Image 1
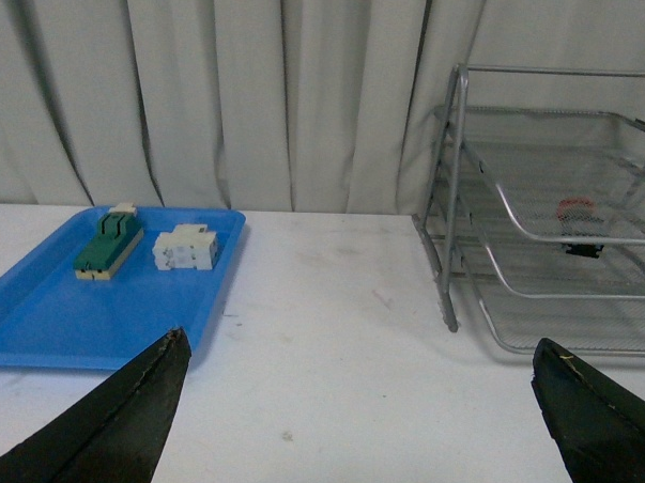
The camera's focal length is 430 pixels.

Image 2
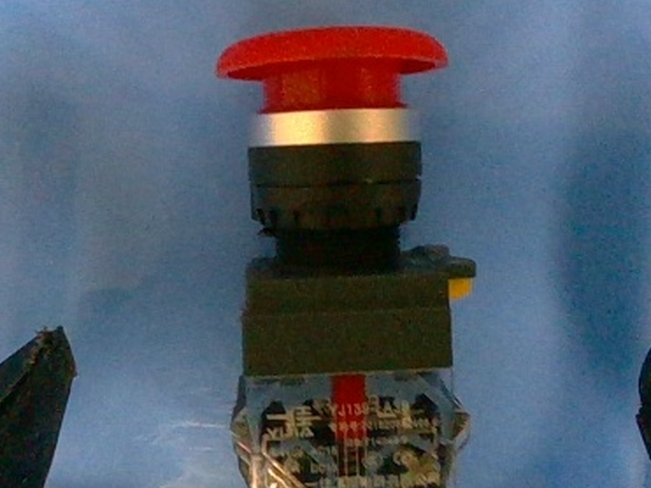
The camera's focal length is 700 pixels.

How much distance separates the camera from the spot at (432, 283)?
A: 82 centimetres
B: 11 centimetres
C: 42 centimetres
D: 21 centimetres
B: 11 centimetres

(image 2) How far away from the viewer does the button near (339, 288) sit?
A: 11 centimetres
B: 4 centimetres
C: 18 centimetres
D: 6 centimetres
A: 11 centimetres

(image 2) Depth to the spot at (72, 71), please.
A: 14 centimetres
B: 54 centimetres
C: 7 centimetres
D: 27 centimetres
A: 14 centimetres

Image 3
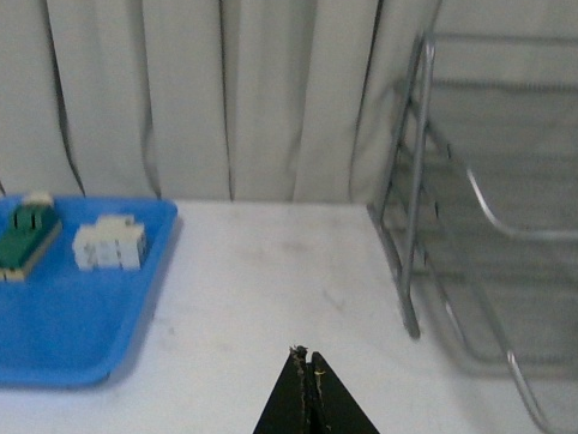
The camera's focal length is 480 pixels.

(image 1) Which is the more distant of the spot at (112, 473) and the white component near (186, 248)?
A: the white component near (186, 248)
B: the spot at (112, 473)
A: the white component near (186, 248)

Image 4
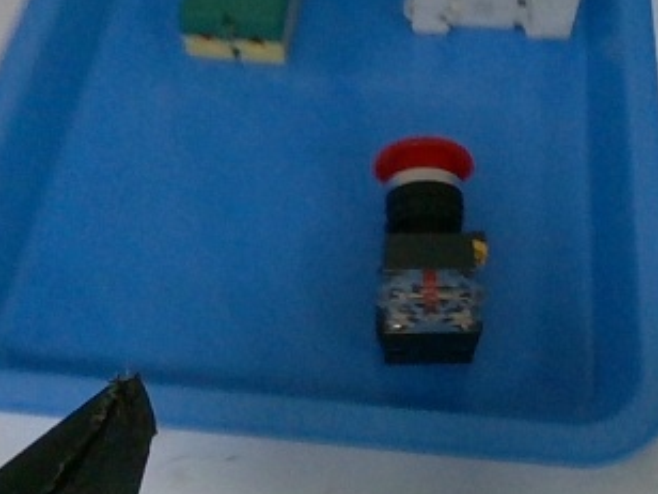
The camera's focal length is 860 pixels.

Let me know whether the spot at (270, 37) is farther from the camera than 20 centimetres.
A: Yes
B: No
A: Yes

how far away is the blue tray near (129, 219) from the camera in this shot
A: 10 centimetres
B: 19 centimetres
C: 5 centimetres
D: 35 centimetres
D: 35 centimetres

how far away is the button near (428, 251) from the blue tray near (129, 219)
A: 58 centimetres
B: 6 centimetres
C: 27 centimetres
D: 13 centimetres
D: 13 centimetres

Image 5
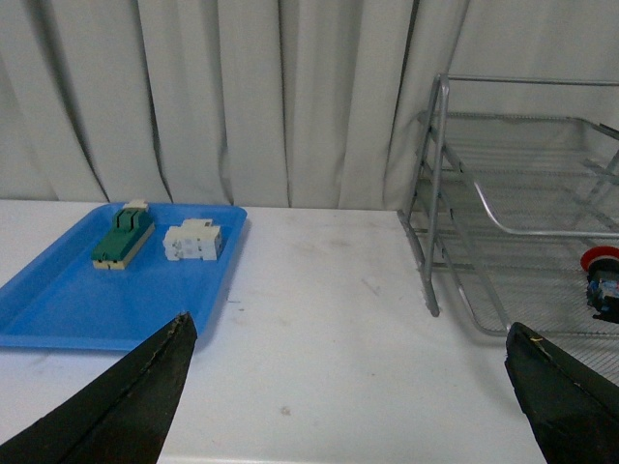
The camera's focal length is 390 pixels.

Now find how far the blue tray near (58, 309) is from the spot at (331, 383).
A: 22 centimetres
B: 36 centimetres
B: 36 centimetres

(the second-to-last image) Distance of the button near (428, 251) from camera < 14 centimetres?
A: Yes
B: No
B: No

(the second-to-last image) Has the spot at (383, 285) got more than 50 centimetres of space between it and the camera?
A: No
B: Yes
A: No

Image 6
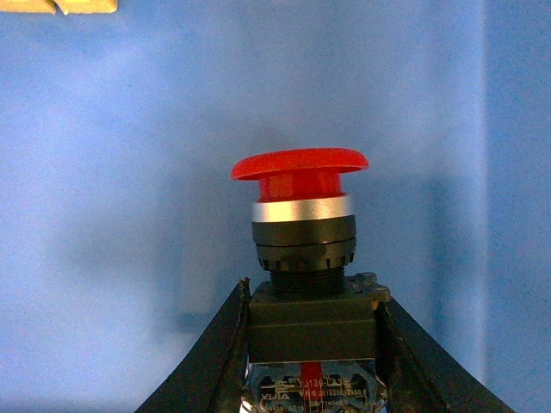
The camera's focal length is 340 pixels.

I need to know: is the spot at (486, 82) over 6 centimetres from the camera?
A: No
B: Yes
B: Yes

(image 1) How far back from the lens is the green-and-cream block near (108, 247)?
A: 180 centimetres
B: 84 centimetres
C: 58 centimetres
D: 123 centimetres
C: 58 centimetres

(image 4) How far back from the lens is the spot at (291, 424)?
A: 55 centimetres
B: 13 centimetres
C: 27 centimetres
C: 27 centimetres

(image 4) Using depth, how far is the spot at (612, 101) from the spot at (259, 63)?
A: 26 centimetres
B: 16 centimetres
B: 16 centimetres

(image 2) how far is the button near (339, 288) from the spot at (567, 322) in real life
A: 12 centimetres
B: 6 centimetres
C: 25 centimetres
B: 6 centimetres

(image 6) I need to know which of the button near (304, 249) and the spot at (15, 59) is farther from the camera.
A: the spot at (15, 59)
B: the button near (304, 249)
A: the spot at (15, 59)

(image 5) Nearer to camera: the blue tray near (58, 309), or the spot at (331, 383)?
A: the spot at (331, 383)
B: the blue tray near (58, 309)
A: the spot at (331, 383)

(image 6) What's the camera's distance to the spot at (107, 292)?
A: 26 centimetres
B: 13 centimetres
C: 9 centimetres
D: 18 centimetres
B: 13 centimetres

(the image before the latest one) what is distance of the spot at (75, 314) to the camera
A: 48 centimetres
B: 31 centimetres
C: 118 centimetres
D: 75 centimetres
A: 48 centimetres

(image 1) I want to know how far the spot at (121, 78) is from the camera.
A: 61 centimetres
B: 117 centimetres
A: 61 centimetres

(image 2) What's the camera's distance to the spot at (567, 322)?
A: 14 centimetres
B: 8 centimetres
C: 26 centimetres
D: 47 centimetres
A: 14 centimetres

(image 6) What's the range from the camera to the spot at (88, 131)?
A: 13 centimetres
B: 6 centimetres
A: 13 centimetres

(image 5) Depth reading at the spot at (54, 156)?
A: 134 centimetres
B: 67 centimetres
B: 67 centimetres

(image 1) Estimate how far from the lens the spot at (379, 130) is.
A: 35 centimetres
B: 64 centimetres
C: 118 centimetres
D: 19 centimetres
B: 64 centimetres

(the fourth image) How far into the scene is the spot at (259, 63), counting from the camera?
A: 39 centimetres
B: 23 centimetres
A: 39 centimetres

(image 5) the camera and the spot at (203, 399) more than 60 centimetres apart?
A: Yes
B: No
B: No

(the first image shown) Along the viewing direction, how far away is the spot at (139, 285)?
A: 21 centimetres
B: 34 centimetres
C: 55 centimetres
C: 55 centimetres

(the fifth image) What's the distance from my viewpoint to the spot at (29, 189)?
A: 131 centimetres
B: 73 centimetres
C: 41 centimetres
B: 73 centimetres

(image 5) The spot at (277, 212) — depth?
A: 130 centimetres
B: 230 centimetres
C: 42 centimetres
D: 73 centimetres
D: 73 centimetres

